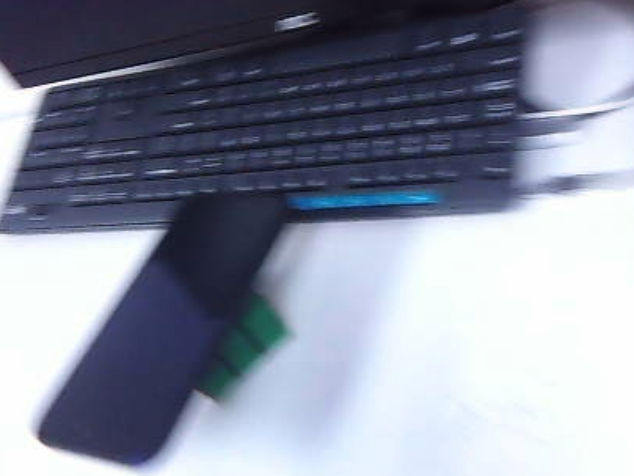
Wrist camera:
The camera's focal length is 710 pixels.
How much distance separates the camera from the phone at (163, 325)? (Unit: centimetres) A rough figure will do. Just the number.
38
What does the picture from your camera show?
A blurry view of a white surface with a dark keyboard, a dark phone-like object lying over its near edge, and something green partly hidden beneath that object.
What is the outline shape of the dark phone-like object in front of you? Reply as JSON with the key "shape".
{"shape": "rounded rectangle"}
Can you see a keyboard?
Yes, I can.
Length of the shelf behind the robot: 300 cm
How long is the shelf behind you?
The shelf behind me is 300 cm long.
